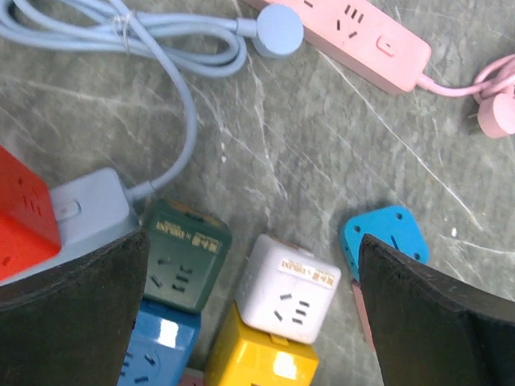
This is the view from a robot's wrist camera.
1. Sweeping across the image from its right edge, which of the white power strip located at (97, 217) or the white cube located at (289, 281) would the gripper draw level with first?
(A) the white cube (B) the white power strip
(A)
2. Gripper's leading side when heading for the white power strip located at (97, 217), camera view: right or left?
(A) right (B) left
(B)
